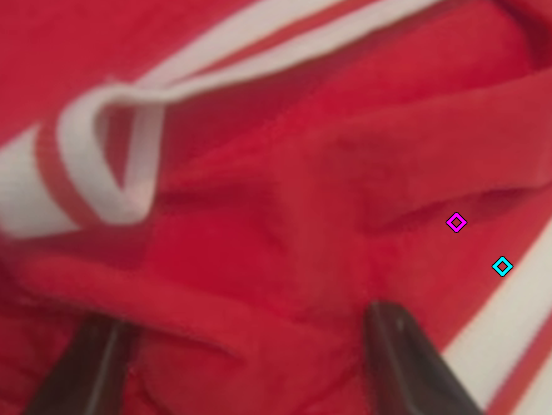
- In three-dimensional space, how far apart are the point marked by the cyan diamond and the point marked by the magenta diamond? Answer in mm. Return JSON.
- {"answer_mm": 10}
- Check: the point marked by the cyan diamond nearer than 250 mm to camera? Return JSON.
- {"answer": true}
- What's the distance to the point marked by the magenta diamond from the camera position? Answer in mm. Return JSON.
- {"answer_mm": 105}
